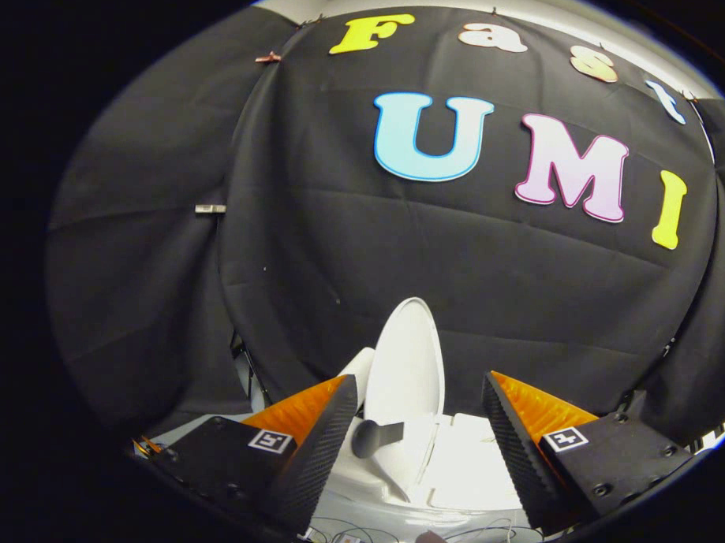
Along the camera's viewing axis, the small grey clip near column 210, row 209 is 29.8 inches out.
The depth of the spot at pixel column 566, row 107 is 16.6 inches.
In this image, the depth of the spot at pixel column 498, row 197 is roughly 23.0 inches.
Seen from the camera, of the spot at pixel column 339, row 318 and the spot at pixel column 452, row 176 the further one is the spot at pixel column 339, row 318.
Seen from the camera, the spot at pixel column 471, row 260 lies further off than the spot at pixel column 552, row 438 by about 23.7 inches.
